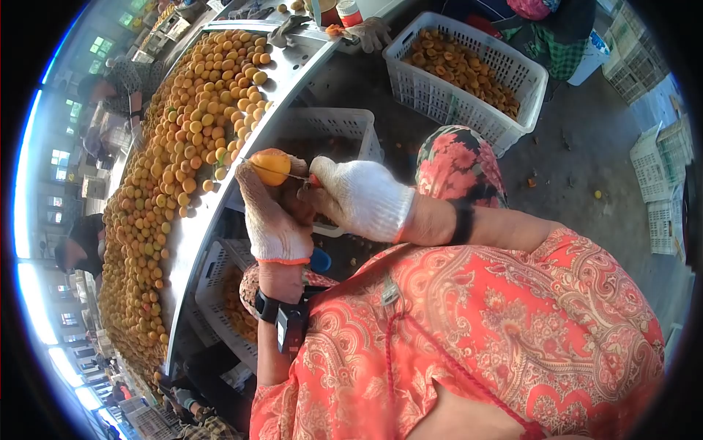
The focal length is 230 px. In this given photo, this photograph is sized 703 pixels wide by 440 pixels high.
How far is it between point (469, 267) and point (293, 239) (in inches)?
7.16

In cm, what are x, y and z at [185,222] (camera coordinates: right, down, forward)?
(-54.8, 1.8, 55.5)

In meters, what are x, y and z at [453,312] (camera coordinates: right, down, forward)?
(0.076, 0.078, 0.159)

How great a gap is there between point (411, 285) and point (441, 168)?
0.21 meters

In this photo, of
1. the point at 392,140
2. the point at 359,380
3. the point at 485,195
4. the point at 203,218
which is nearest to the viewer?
the point at 359,380

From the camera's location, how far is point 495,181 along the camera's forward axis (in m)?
0.31

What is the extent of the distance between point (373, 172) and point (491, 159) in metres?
0.21

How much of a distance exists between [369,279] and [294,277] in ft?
0.30

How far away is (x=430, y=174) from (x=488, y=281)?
0.23 metres

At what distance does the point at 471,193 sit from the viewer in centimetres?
31.4

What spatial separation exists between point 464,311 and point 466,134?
0.903 ft

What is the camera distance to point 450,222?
8.84 inches

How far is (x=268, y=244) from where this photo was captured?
0.22m

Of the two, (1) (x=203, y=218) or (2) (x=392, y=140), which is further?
(2) (x=392, y=140)

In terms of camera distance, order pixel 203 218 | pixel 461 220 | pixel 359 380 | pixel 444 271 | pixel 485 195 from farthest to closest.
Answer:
pixel 203 218
pixel 485 195
pixel 461 220
pixel 444 271
pixel 359 380

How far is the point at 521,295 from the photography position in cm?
13.5

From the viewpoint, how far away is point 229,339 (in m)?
0.69

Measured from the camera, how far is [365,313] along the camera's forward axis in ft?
0.70

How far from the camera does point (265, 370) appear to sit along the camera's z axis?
0.24m

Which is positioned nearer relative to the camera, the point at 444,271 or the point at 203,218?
the point at 444,271

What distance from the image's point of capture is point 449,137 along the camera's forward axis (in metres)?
0.32

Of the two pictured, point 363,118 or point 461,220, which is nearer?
point 461,220

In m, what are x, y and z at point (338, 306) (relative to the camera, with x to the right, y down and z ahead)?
(-0.023, 0.098, 0.231)
